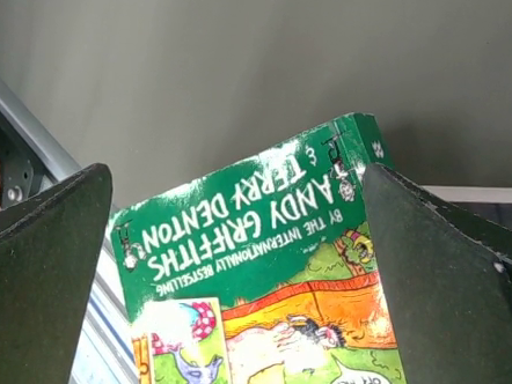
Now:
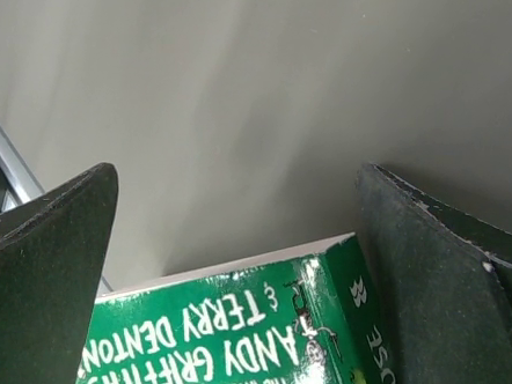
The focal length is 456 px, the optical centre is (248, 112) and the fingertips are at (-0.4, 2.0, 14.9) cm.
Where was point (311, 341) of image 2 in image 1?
[343, 181]
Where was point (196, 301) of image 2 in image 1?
[247, 175]
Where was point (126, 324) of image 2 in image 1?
[184, 207]
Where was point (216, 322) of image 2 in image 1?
[263, 188]
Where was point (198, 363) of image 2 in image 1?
[248, 225]
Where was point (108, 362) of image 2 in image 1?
[166, 242]
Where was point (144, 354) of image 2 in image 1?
[199, 228]
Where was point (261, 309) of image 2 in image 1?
[302, 167]
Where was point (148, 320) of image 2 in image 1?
[204, 200]
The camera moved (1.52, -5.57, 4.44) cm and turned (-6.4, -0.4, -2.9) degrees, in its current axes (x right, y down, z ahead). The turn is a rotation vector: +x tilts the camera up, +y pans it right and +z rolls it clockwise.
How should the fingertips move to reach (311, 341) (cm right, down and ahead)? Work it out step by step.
Match in image 1: (343, 181)
Lens distortion: small
Corrected for the turn = (343, 181) rotated by (6.4, 0.4, 2.9) degrees = (343, 134)
Parallax in y = 134 - 341 = -207 px
Pixels from centre = 134 - 112 = 22 px
Depth = (focal length * move down - pixels from centre * move ahead) / parallax = (456 * (-5.57) - 22 * 4.44) / (-207) = (-2539.92 - 97.68) / (-207) = -2637.6 / (-207) = 12.7 cm
Right of the camera = (x - centre x) * depth / focal length = (311 - 248) * 12.7 / 456 = 1.8 cm
Down from the camera = (y - centre y) * depth / focal length = (341 - 112) * 12.7 / 456 = 6.4 cm
From the fingertips = (right, down, depth) - fingertips = (1.8, 6.4, 12.7) - (-0.4, 2.0, 14.9) = (2.2, 4.4, -2.2) cm
If I closed now, would that point be between the fingertips? maybe
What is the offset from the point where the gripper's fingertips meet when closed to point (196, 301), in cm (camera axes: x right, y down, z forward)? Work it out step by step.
Match in image 1: (247, 175)
Lens distortion: small
Corrected for the turn = (247, 175) rotated by (6.4, 0.4, 2.9) degrees = (248, 124)
Parallax in y = 124 - 301 = -177 px
Pixels from centre = 124 - 112 = 12 px
Depth = (focal length * move down - pixels from centre * move ahead) / parallax = (456 * (-5.57) - 12 * 4.44) / (-177) = (-2539.92 - 53.28) / (-177) = -2593.2 / (-177) = 14.7 cm
Right of the camera = (x - centre x) * depth / focal length = (196 - 248) * 14.7 / 456 = -1.7 cm
Down from the camera = (y - centre y) * depth / focal length = (301 - 112) * 14.7 / 456 = 6.1 cm
From the fingertips = (right, down, depth) - fingertips = (-1.7, 6.1, 14.7) - (-0.4, 2.0, 14.9) = (-1.3, 4.1, -0.2) cm
If I closed now, would that point be between the fingertips? no
